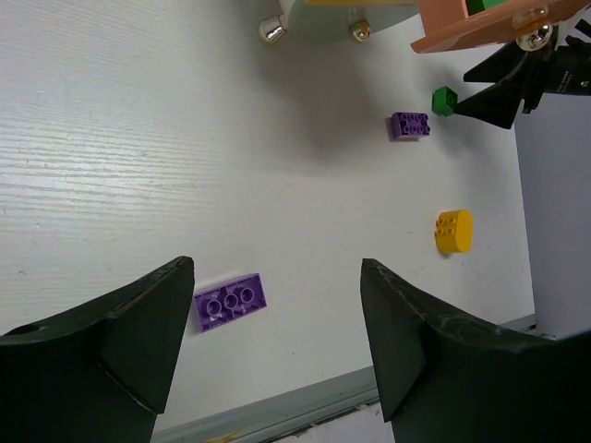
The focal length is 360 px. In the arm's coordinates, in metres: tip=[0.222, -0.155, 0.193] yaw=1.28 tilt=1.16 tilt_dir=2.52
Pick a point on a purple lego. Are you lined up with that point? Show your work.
Purple lego: pixel (224, 302)
Going straight down, the gripper lands at: (150, 275)
Offset right in the image: about 0.057 m
Offset up in the image: about -0.022 m
Image right, in the arm's axes = (cos(yaw), sin(yaw)) = (cos(1.28), sin(1.28)) = (0.287, 0.958)
Image up, in the arm's axes = (-sin(yaw), cos(yaw)) = (-0.958, 0.287)
Move = offset right * image right + offset up * image up = 0.057 * (0.287, 0.958) + (-0.022) * (-0.958, 0.287) = (0.037, 0.048) m
New position = tip + move = (0.222, -0.155) + (0.037, 0.048) = (0.259, -0.107) m
Distance to move = sqrt(0.037^2 + 0.048^2) = 0.061 m
Lined up (within 0.02 m)? 0.061 >= 0.02, so no
